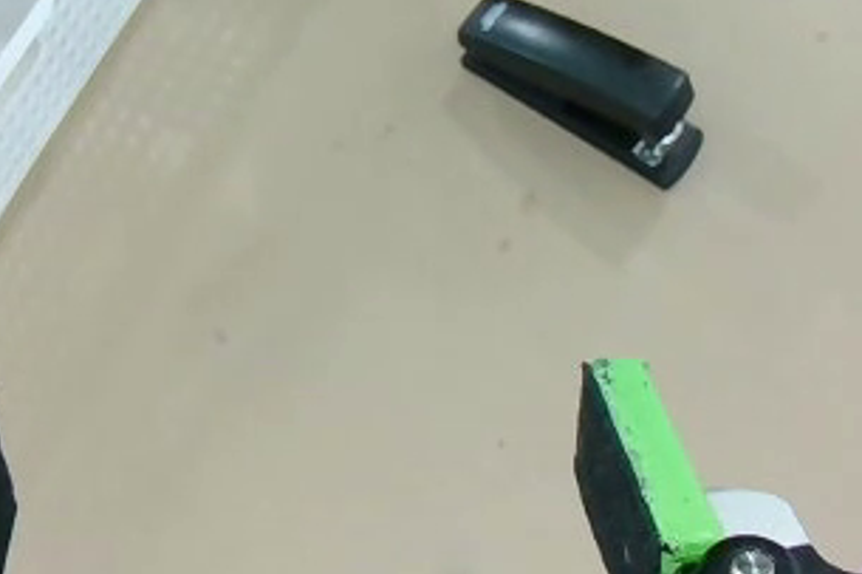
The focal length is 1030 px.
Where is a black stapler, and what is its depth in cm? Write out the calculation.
Location: (600, 89)
Edges: (475, 8), (699, 146)
Size in the image = √((699 - 475)² + (146 - 8)²) = 263 px
Real size ≈ 11.8 cm
Depth = focal length × real size / size in the image = 1030 × 11.8 / 263 = 46.2 cm
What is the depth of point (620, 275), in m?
0.44
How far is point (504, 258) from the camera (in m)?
0.45
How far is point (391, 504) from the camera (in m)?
0.41
